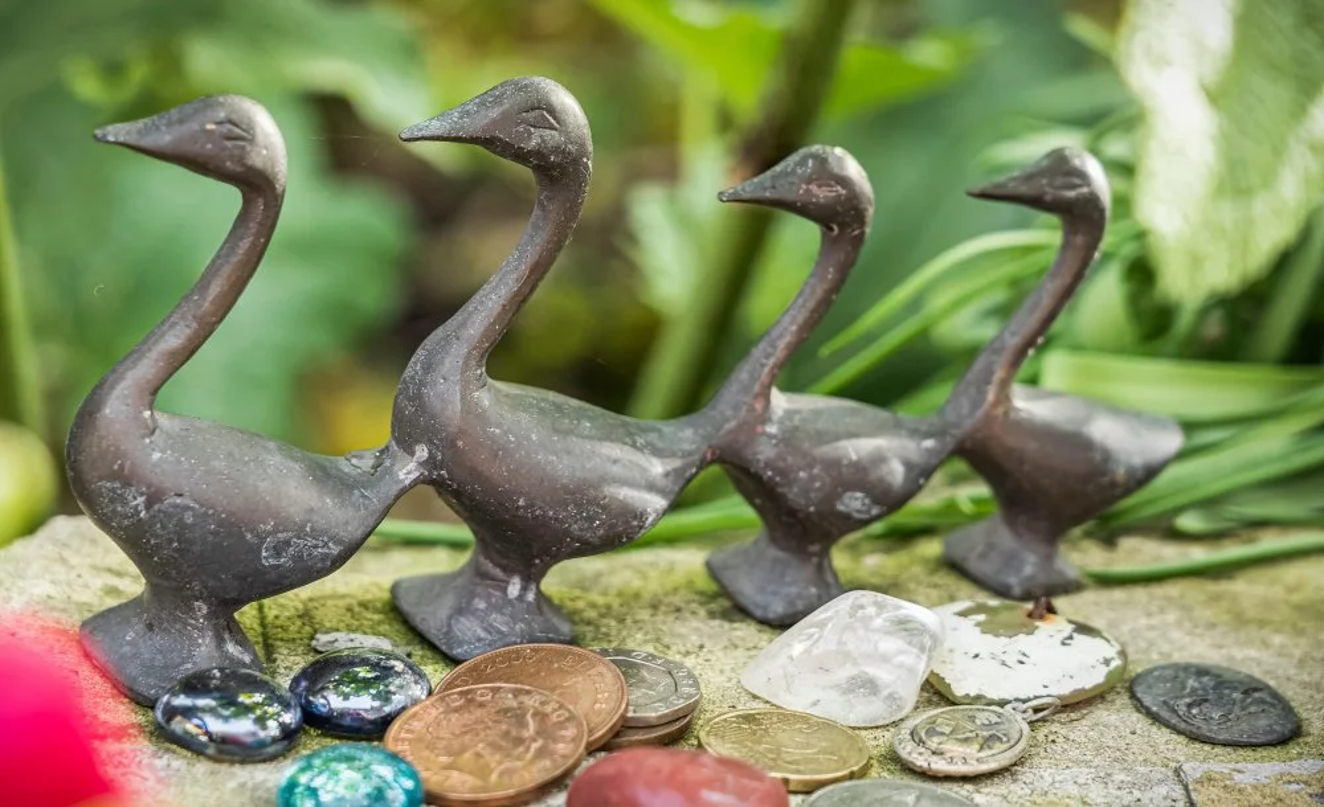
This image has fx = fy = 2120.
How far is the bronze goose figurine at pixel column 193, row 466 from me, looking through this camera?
10.6 inches.
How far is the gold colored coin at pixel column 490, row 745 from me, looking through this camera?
10.6 inches.
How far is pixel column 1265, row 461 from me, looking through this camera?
14.4 inches.
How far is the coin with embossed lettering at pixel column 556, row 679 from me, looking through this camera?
11.2 inches.
